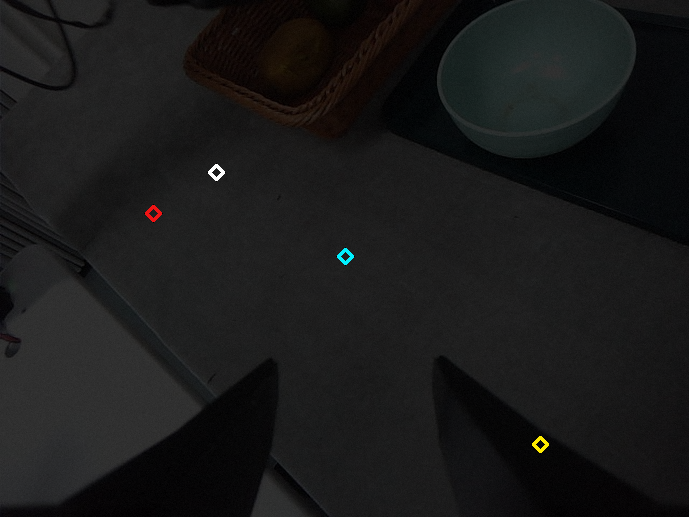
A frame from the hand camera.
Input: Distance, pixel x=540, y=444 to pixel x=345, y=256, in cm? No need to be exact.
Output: 29cm
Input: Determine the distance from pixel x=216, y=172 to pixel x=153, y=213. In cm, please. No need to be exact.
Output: 7cm
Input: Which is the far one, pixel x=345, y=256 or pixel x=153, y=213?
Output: pixel x=153, y=213
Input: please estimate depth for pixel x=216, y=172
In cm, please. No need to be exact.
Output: 46cm
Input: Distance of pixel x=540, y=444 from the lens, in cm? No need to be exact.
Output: 8cm
